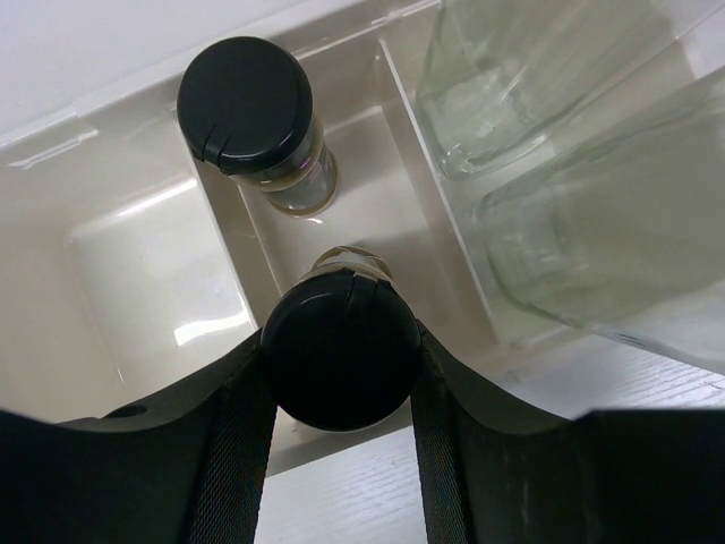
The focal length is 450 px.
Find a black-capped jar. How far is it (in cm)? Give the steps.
Pixel: (247, 121)
Edges: (192, 151), (313, 112)
Size in pixels = √((313 − 192)² + (151 − 112)²) = 127 px
Actual size ≈ 3.8 cm
Distance = focal length × actual size / size in pixels = 450 × 3.8 / 127 = 13.5 cm
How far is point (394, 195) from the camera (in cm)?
23.6
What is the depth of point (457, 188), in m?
0.234
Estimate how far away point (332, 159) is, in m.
0.225
